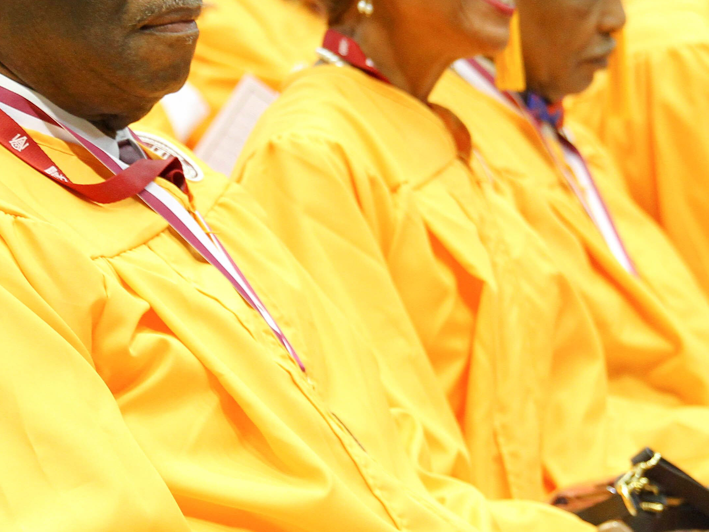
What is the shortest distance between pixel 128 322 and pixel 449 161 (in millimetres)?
1103

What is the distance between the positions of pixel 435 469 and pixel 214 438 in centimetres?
62

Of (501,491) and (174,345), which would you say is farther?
(501,491)

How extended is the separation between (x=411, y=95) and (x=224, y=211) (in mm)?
766

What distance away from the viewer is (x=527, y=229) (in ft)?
9.47

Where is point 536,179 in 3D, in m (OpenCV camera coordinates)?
(0.35, -0.17, 3.16)

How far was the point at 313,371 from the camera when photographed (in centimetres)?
211

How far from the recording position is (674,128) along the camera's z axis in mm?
3560

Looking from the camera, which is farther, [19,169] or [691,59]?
[691,59]

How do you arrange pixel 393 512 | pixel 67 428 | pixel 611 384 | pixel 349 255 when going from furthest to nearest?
pixel 611 384 → pixel 349 255 → pixel 393 512 → pixel 67 428

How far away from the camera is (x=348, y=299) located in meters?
2.46

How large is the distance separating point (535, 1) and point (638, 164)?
0.54 meters

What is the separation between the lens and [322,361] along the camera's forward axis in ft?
7.01

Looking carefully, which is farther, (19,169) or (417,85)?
(417,85)

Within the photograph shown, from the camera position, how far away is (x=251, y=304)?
197cm

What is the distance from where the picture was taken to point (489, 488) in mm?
2644

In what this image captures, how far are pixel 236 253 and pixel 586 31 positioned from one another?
1.40 metres

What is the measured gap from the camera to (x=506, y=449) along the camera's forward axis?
266 centimetres

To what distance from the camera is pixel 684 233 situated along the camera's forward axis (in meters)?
3.57

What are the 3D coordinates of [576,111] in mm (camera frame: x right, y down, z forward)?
(536, -372, 3948)

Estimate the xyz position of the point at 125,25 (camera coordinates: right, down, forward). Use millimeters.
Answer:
(-263, -277, 1893)

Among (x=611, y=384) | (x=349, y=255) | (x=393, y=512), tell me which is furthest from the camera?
(x=611, y=384)

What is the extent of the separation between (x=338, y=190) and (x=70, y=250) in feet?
2.67
